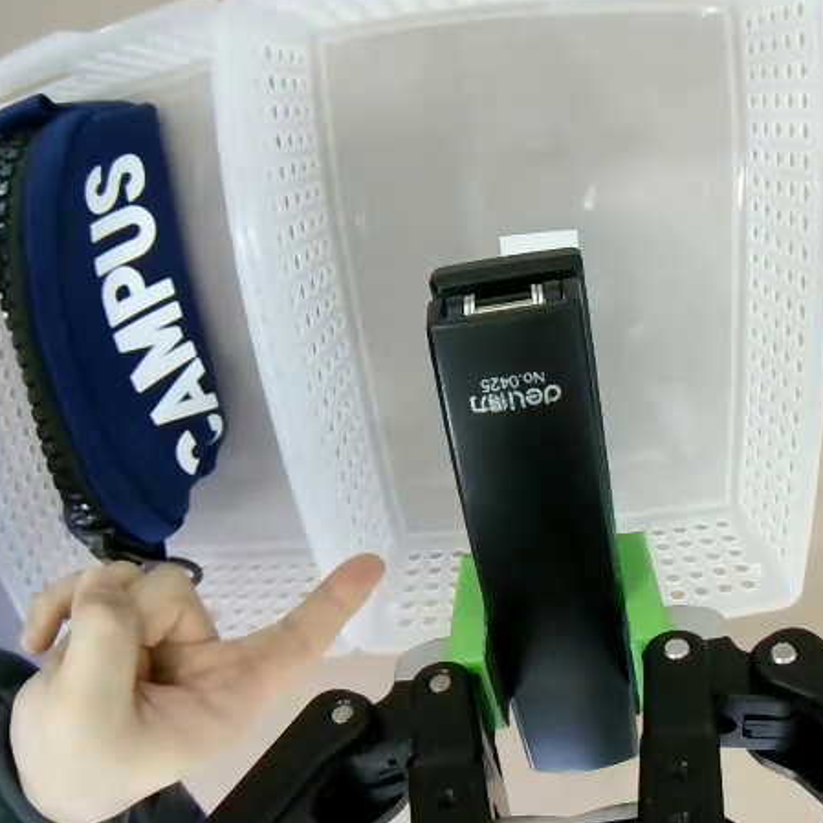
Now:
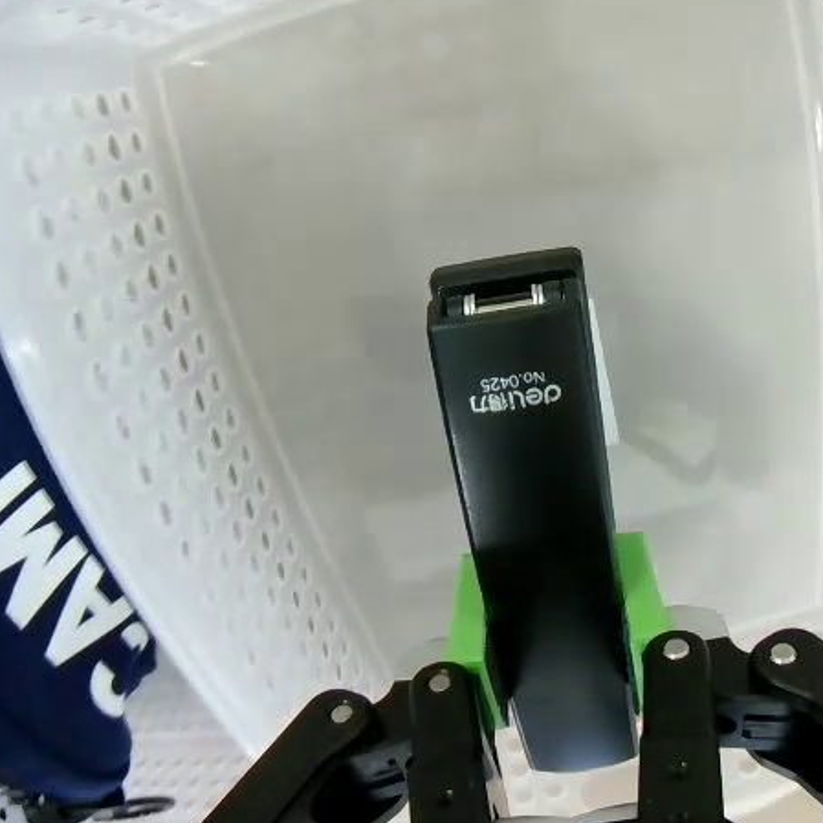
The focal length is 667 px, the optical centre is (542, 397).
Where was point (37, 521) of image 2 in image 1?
[168, 322]
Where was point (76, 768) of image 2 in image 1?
[146, 507]
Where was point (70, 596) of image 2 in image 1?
[177, 381]
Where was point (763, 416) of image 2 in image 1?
[687, 333]
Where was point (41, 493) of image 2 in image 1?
[175, 304]
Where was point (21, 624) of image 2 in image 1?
[139, 388]
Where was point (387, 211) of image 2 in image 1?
[454, 154]
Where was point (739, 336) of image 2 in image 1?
[673, 270]
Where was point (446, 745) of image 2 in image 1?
on the gripper
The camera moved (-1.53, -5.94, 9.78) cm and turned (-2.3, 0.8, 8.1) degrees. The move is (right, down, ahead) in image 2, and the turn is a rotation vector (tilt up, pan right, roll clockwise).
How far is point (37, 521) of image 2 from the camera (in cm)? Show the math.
Match in image 1: (168, 322)
Lens distortion: too large to triangulate
Depth ≈ 16.6 cm
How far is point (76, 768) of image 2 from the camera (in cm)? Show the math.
Match in image 1: (146, 507)
Lens distortion: too large to triangulate
Depth ≈ 15.4 cm
